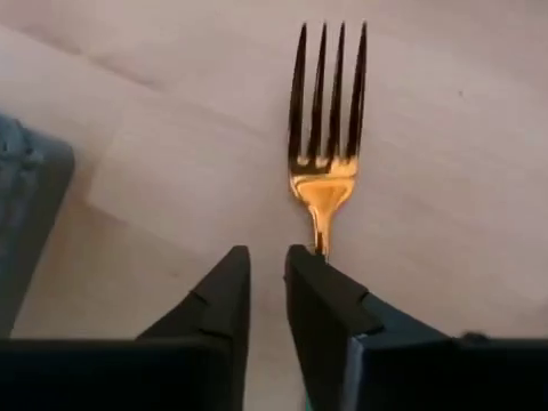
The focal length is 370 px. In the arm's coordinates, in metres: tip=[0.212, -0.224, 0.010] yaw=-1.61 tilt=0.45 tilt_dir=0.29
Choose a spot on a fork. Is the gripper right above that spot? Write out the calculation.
Fork: pixel (322, 170)
Where the gripper would land: (271, 262)
Offset right in the image ≈ 0.017 m
Offset up in the image ≈ 0.031 m
Image right, in the arm's axes = (cos(yaw), sin(yaw)) = (cos(-1.61), sin(-1.61)) = (-0.039, -0.999)
Image up, in the arm's axes = (-sin(yaw), cos(yaw)) = (0.999, -0.039)
Move = offset right × image right + offset up × image up = 0.017 × (-0.039, -0.999) + 0.031 × (0.999, -0.039) = (0.030, -0.018) m
New position = tip + move = (0.212, -0.224) + (0.030, -0.018) = (0.242, -0.242) m
Distance to move = √(0.030² + (-0.018)²) = 0.035 m
Lined up (within 0.02 m)? 0.035 ≥ 0.02, so no
